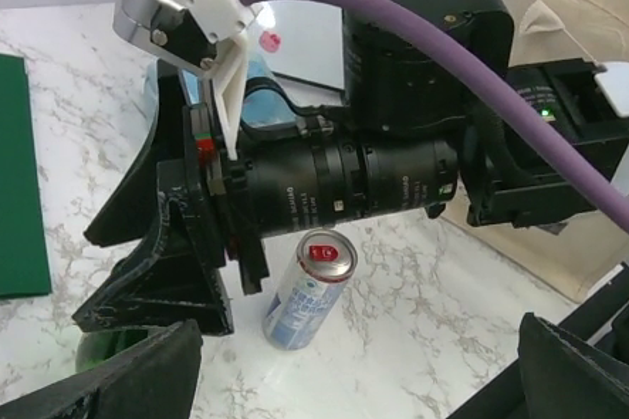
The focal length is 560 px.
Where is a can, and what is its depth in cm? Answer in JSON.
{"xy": [324, 259], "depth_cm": 45.9}
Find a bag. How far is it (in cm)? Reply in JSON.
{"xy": [592, 20], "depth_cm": 66.2}
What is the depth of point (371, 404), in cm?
54.9
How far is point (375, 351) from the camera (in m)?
0.587
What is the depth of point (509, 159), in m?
0.267
